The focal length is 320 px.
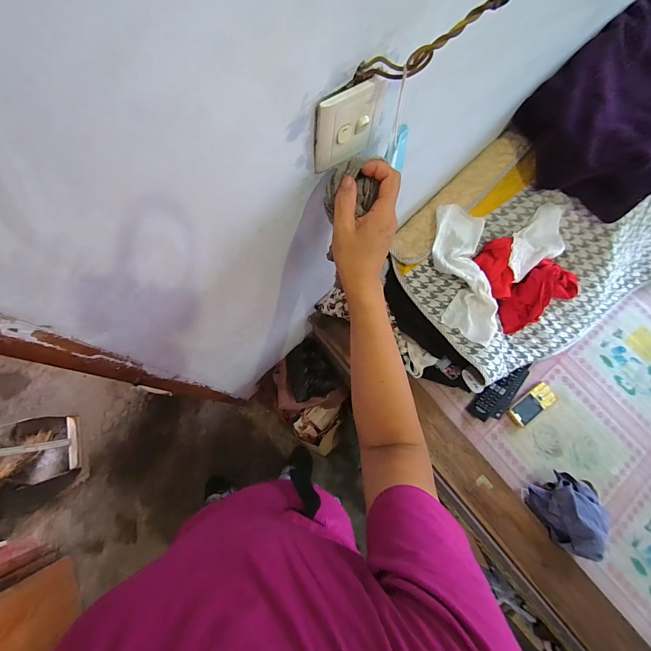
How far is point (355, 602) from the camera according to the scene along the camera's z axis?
230mm

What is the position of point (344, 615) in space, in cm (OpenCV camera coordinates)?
(1.3, 20.2, 22.1)

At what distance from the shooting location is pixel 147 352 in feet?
1.508

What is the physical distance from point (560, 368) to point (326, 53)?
939 mm

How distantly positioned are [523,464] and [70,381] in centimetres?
168.2

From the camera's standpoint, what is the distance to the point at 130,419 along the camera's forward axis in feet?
4.422

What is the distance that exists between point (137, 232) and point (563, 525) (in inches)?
37.52

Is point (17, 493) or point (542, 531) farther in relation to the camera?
point (17, 493)

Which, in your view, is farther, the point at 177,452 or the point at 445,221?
the point at 177,452

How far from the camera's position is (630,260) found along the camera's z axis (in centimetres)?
87.8

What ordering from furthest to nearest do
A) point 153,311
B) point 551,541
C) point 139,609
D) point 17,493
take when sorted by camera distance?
point 17,493, point 551,541, point 153,311, point 139,609

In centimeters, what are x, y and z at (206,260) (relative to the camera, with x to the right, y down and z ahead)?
(-14.1, -7.7, 37.8)

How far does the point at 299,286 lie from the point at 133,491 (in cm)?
121.2

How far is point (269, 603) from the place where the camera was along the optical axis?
23.5 cm

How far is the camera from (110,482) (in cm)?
127.0

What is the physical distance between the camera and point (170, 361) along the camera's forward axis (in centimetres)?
52.2

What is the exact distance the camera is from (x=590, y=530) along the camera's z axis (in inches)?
25.76

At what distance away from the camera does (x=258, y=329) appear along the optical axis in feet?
2.236

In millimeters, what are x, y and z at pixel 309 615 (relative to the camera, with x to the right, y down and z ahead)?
(-11, 204, 223)

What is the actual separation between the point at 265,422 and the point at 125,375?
98.1 cm

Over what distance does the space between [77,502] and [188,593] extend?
1.392 metres

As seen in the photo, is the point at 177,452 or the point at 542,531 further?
the point at 177,452

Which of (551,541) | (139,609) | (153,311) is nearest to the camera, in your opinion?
(139,609)
